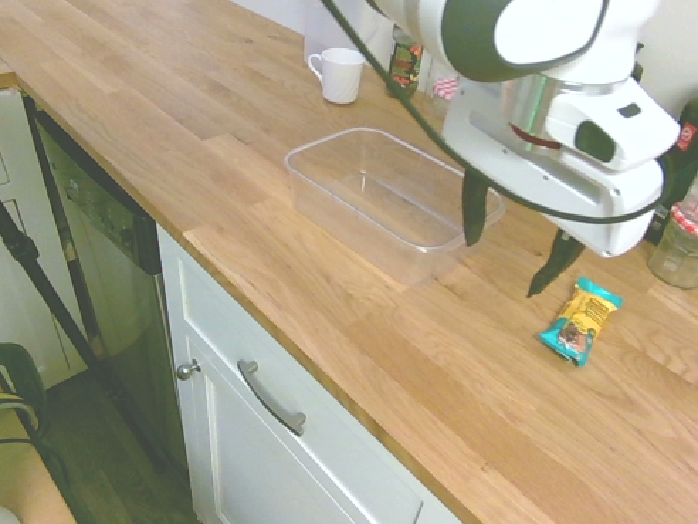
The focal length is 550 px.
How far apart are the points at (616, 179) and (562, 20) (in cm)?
12.8
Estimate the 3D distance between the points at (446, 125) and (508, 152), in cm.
7.7
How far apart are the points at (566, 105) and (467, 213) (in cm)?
18.6
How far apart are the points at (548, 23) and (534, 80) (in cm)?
8.1
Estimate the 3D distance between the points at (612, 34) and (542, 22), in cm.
7.6
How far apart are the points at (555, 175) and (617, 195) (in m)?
0.058
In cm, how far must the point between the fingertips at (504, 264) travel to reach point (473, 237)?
4.2
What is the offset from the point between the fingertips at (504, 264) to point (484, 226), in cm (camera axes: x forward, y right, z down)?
1.6, -1.6, -3.9
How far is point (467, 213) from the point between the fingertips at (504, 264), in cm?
6.3
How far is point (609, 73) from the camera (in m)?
0.376
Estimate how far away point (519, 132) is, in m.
0.438
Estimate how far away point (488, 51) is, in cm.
31.9
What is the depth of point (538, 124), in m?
0.408
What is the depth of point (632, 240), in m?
0.418
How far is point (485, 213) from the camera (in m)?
0.557
